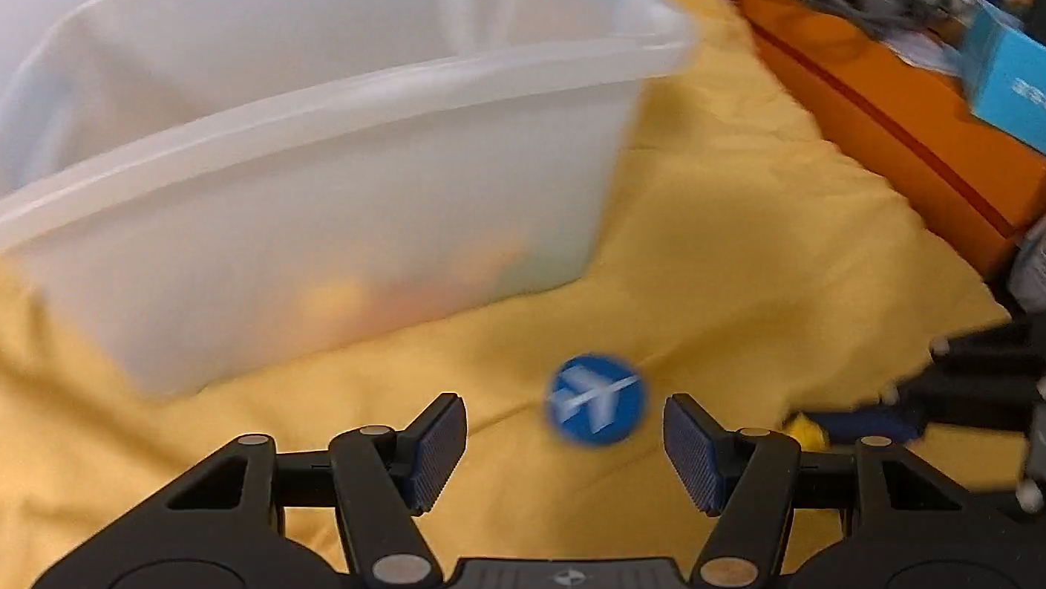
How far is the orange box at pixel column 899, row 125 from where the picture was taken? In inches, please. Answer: The depth of the orange box at pixel column 899, row 125 is 12.2 inches.
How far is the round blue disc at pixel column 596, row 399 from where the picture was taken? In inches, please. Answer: The depth of the round blue disc at pixel column 596, row 399 is 8.0 inches.
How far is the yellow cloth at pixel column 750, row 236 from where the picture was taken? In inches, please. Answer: The depth of the yellow cloth at pixel column 750, row 236 is 11.2 inches.
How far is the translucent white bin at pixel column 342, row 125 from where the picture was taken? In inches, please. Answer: The depth of the translucent white bin at pixel column 342, row 125 is 4.9 inches.
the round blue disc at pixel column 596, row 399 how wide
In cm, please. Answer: The round blue disc at pixel column 596, row 399 is approximately 3.6 centimeters in width.
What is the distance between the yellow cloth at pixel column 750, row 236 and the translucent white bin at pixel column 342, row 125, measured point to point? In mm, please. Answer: The distance of the yellow cloth at pixel column 750, row 236 from the translucent white bin at pixel column 342, row 125 is about 221 millimeters.
